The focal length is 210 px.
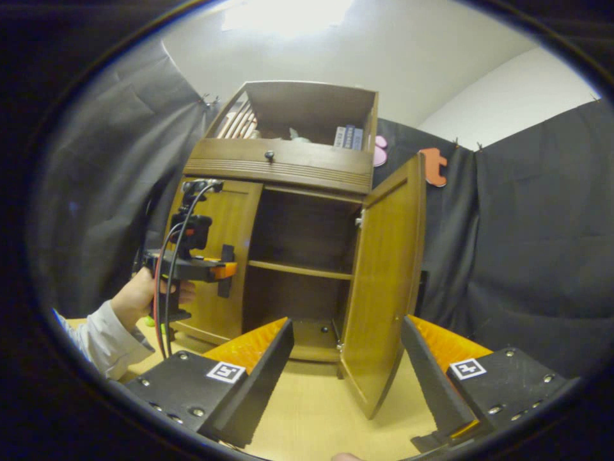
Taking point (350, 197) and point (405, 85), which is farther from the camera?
point (405, 85)

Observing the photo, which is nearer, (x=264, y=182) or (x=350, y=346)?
(x=350, y=346)

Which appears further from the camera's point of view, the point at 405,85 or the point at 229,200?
the point at 405,85

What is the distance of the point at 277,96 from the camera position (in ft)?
2.44

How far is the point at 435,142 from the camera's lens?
39.00 inches

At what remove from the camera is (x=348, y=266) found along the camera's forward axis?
0.59 meters

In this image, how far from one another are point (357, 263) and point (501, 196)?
977mm

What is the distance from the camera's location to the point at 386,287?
0.953 ft

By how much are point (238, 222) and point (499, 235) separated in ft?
3.73

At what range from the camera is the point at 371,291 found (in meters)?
0.35

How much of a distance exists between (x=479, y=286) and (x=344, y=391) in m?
0.87

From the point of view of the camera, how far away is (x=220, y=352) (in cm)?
9.1

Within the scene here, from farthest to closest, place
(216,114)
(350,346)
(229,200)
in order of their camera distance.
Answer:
(216,114) > (229,200) > (350,346)

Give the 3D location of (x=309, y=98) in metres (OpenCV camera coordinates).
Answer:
(-0.024, -0.660, 0.742)

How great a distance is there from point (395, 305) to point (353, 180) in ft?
1.25

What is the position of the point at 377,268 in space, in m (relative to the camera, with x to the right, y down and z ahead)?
(0.125, 0.078, 0.345)

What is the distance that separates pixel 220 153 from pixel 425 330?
25.48 inches

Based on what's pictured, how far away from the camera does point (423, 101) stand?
1680 millimetres

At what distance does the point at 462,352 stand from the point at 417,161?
270 mm

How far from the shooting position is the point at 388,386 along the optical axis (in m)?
0.20

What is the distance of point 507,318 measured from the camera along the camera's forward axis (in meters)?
0.49

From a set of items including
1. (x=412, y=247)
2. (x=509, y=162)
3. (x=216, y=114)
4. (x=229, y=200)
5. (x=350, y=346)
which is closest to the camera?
(x=412, y=247)

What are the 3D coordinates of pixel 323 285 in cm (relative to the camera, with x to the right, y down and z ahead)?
(6.2, 25.6, 81.9)
